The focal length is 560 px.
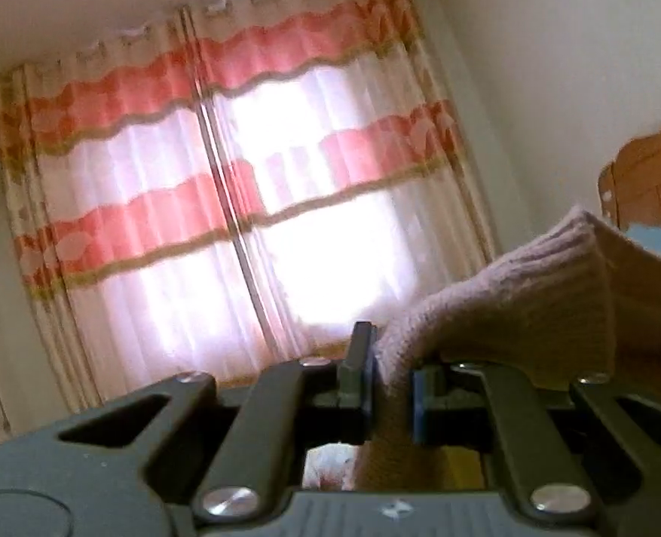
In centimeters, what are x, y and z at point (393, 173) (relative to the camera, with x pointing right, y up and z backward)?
(30.1, 45.1, -265.1)

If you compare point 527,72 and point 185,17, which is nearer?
point 527,72

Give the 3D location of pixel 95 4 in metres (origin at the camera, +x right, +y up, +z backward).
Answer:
(-1.181, 1.232, -2.345)

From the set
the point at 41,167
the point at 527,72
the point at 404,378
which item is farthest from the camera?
the point at 41,167

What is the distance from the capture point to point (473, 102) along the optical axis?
108.33 inches

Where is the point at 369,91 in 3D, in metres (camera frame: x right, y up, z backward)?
(0.184, 0.865, -2.664)

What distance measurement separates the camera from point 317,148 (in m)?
2.635

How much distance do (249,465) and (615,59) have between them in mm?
1951

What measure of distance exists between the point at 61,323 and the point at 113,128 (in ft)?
3.217

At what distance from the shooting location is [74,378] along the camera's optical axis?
2.494 metres

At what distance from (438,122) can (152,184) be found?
142.5 centimetres

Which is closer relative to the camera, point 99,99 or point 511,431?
point 511,431

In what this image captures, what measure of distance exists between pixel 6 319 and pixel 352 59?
7.215ft

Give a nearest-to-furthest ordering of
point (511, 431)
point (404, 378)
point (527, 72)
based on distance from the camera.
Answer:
point (511, 431)
point (404, 378)
point (527, 72)

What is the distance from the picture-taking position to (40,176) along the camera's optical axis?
8.357 feet

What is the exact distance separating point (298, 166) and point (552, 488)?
261.8cm

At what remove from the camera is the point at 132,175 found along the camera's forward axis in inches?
101.63

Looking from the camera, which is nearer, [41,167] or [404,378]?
[404,378]

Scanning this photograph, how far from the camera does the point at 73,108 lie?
2.592 meters

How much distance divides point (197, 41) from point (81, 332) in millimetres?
1537

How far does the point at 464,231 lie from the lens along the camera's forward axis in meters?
2.649

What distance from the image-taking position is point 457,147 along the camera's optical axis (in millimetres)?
2657

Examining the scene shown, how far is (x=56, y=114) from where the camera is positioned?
2.581 metres
